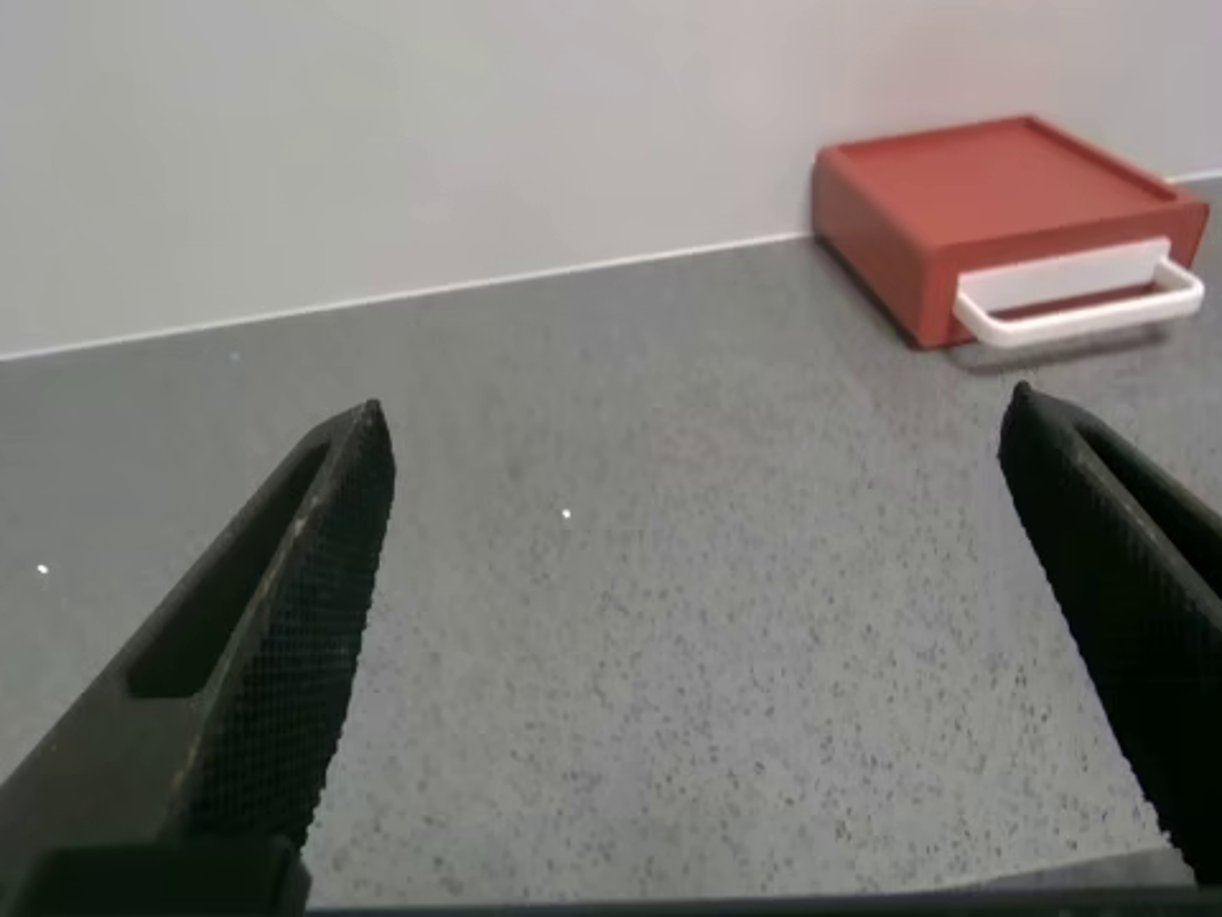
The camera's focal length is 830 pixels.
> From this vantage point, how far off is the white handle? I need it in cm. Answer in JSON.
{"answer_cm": 54.5}
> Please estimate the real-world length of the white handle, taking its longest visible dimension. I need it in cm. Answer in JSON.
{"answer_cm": 15.6}
